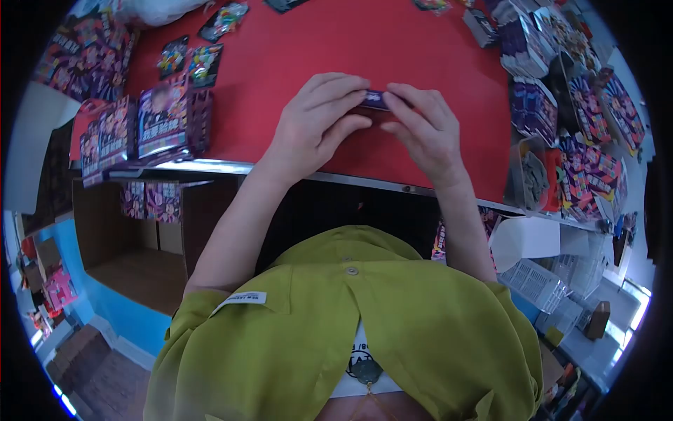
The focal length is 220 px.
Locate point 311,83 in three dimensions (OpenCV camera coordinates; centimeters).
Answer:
(-2.0, -12.2, 18.1)

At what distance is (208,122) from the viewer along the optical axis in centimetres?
26.3

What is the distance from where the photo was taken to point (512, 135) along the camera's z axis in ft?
1.05

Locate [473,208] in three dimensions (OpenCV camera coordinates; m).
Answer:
(0.190, -0.002, 0.246)

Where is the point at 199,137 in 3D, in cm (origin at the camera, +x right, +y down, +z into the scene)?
(-19.0, -10.4, 25.4)

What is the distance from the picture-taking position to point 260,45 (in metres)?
0.25

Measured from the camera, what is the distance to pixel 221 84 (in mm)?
261

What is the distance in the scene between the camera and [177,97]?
18.8 centimetres

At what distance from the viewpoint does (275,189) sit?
0.725 feet

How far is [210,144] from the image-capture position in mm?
284

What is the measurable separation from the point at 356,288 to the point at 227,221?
0.568 ft

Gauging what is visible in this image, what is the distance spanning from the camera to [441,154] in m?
0.20

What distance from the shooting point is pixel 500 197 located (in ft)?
1.07

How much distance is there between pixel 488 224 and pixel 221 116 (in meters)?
0.82
